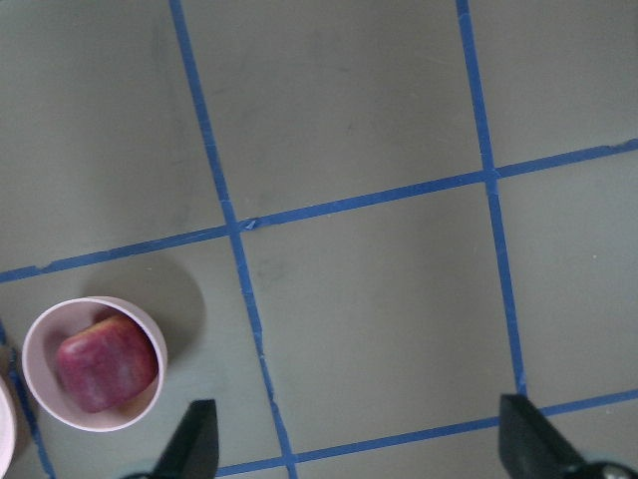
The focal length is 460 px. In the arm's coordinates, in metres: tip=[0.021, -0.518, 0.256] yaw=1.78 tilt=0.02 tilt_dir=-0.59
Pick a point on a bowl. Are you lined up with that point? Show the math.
Bowl: pixel (40, 349)
Where the gripper would land: (341, 269)
Offset right in the image ≈ -0.266 m
Offset up in the image ≈ -0.059 m
Image right, in the arm's axes = (cos(yaw), sin(yaw)) = (cos(1.78), sin(1.78)) = (-0.208, 0.978)
Image up, in the arm's axes = (-sin(yaw), cos(yaw)) = (-0.978, -0.208)
Move = offset right × image right + offset up × image up = -0.266 × (-0.208, 0.978) + (-0.059) × (-0.978, -0.208) = (0.113, -0.248) m
Goal = tip + move = (0.021, -0.518) + (0.113, -0.248) = (0.134, -0.766) m
Length of the move = √(0.113² + (-0.248)²) = 0.273 m
Lined up (within 0.02 m)? 0.273 ≥ 0.02, so no
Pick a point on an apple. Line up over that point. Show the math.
Apple: pixel (106, 364)
Where the gripper would land: (341, 269)
Offset right in the image ≈ -0.194 m
Offset up in the image ≈ -0.063 m
Image right, in the arm's axes = (cos(yaw), sin(yaw)) = (cos(1.78), sin(1.78)) = (-0.208, 0.978)
Image up, in the arm's axes = (-sin(yaw), cos(yaw)) = (-0.978, -0.208)
Move = offset right × image right + offset up × image up = -0.194 × (-0.208, 0.978) + (-0.063) × (-0.978, -0.208) = (0.102, -0.177) m
Goal = tip + move = (0.021, -0.518) + (0.102, -0.177) = (0.123, -0.695) m
Length of the move = √(0.102² + (-0.177)²) = 0.204 m
Already lined up (within 0.02 m)? 0.204 ≥ 0.02, so no
